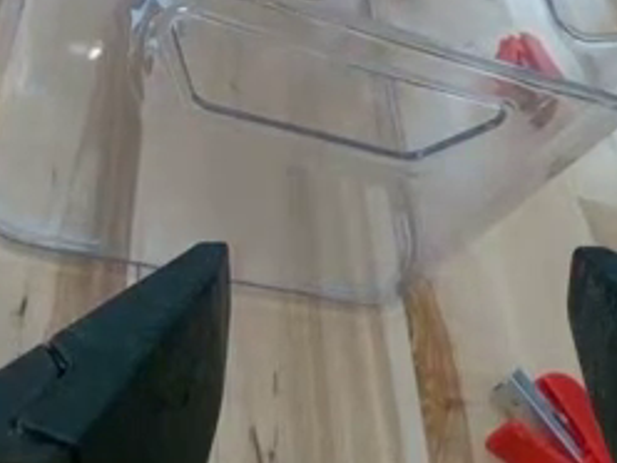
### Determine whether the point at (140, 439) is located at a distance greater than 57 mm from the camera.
yes

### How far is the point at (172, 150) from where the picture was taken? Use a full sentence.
In this image, the depth of the point at (172, 150) is roughly 220 mm.

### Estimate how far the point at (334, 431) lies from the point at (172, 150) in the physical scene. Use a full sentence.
The point at (172, 150) and the point at (334, 431) are 90 mm apart.

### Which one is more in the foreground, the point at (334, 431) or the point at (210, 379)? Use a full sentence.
Of the point at (334, 431) and the point at (210, 379), nearest the camera position is the point at (210, 379).

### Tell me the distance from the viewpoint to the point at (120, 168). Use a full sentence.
The camera is separated from the point at (120, 168) by 226 mm.

